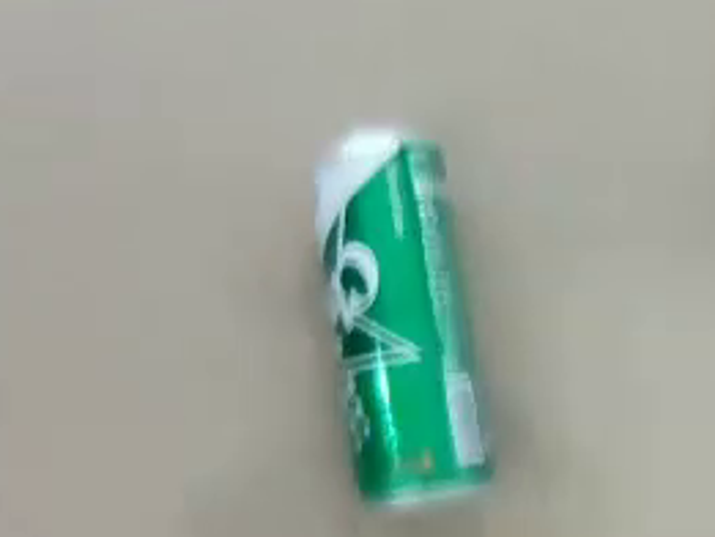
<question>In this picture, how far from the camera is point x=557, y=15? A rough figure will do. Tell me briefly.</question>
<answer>The distance between the lens and point x=557, y=15 is 0.42 metres.</answer>
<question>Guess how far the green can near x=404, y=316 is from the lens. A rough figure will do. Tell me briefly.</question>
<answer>Seen from the camera, the green can near x=404, y=316 lies at a depth of 0.35 metres.</answer>
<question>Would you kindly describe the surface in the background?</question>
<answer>A plain, greyish-beige surface</answer>
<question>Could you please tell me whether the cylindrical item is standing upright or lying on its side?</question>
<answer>It appears to be lying on its side.</answer>
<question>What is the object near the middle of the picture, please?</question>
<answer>A green and white can</answer>
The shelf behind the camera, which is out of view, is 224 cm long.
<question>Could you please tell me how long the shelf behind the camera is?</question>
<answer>224 cm</answer>
